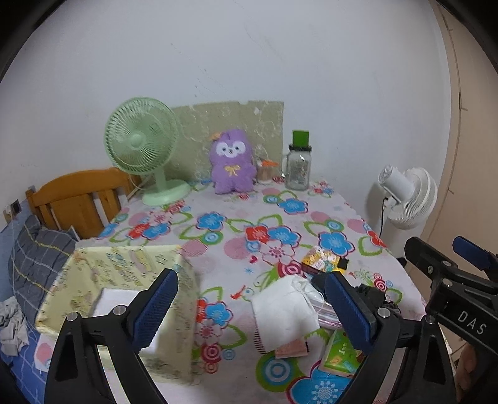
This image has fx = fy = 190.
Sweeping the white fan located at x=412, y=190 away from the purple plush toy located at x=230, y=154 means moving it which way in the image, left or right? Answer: right
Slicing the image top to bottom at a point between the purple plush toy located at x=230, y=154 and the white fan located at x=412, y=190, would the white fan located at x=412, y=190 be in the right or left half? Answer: right
